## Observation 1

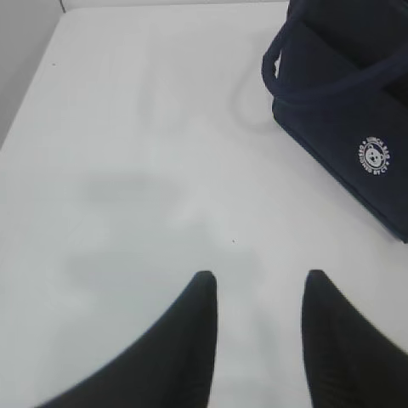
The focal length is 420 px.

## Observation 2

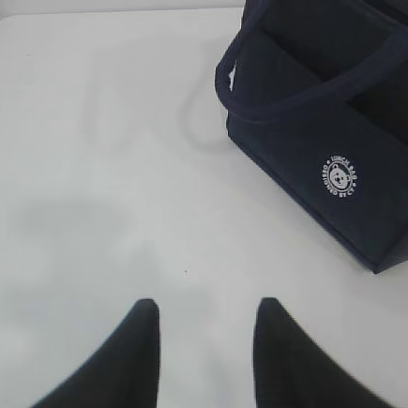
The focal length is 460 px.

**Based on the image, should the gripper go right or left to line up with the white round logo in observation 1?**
right

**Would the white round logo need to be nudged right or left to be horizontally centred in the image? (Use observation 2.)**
left

